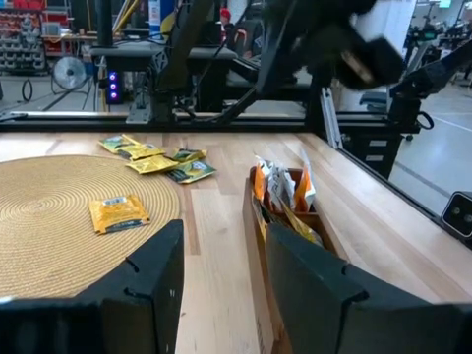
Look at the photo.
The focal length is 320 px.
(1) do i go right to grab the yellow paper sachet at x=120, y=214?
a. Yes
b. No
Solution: b. No
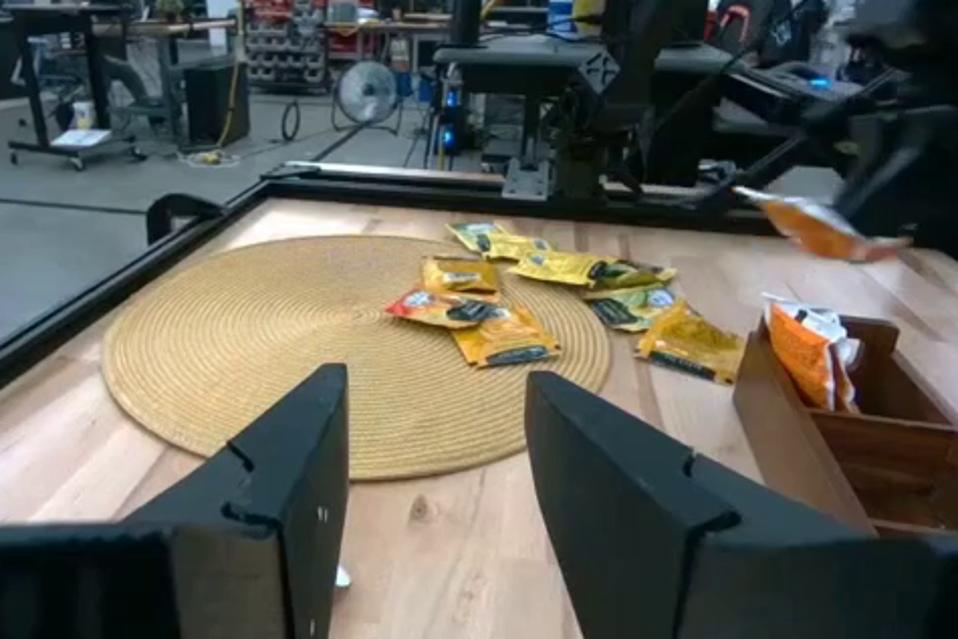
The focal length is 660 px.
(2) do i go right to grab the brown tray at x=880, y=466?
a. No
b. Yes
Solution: b. Yes
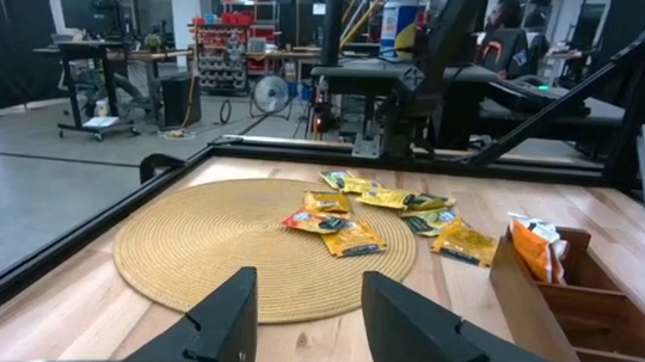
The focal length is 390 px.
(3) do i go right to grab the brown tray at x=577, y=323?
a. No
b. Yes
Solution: b. Yes
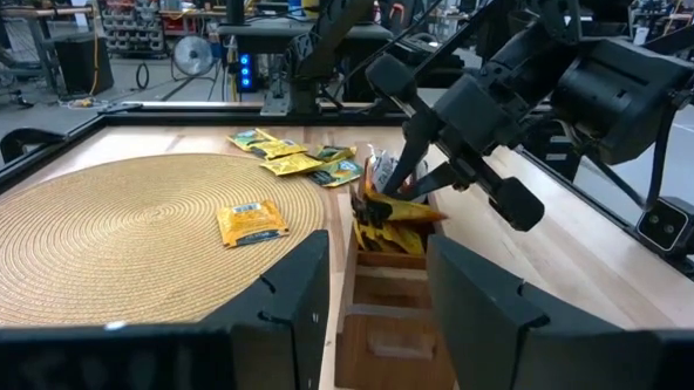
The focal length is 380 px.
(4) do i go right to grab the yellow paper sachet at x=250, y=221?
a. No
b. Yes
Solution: a. No
